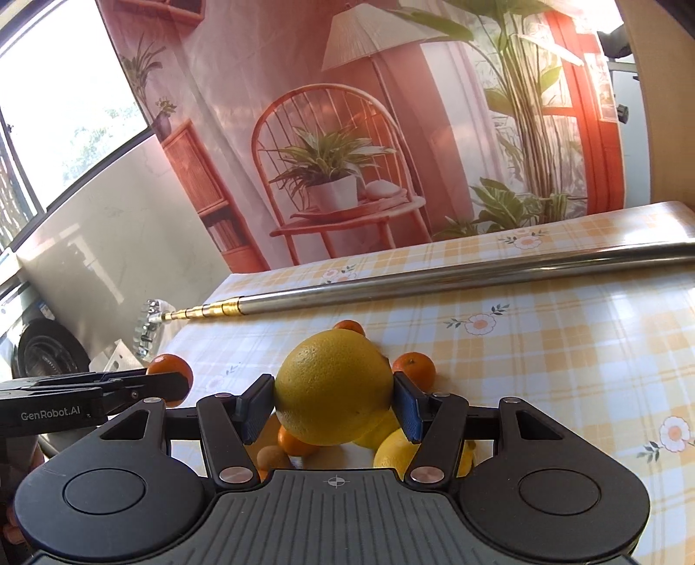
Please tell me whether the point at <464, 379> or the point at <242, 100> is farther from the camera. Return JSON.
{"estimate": "point at <242, 100>"}

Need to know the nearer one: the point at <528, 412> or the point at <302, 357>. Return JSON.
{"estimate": "point at <528, 412>"}

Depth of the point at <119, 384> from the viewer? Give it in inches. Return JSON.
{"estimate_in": 5.9}

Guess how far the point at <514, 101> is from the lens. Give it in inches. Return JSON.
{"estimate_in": 18.8}

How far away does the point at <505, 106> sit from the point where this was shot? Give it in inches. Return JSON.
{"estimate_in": 19.5}

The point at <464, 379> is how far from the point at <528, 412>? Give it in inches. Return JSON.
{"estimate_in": 7.5}

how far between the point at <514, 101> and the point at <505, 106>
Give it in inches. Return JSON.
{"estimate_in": 1.0}

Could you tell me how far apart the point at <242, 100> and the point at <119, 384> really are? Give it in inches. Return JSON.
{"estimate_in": 31.2}

